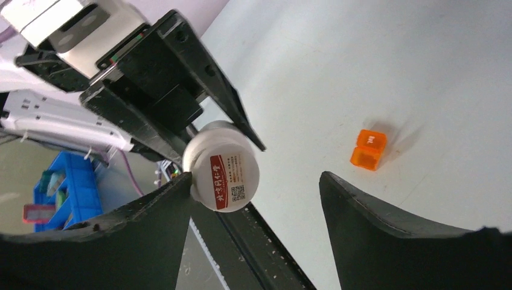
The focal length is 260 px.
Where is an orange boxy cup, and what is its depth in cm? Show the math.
Pixel: (372, 140)
Edge pixels: (363, 167), (375, 132)
Span in pixels = √((375 − 363)² + (167 − 132)²) = 37 px
Physical span ≈ 5.8 cm
Depth = focal length × physical span / span in pixels = 260 × 5.8 / 37 = 40.8 cm
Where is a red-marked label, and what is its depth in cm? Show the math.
Pixel: (219, 178)
Edge pixels: (216, 155), (223, 207)
Span in pixels = √((223 − 216)² + (207 − 155)²) = 52 px
Physical span ≈ 3.2 cm
Depth = focal length × physical span / span in pixels = 260 × 3.2 / 52 = 16.0 cm
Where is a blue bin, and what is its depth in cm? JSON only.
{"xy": [80, 208], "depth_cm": 71.5}
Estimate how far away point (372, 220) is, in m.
0.081
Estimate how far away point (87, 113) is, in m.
0.478
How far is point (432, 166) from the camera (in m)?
0.363
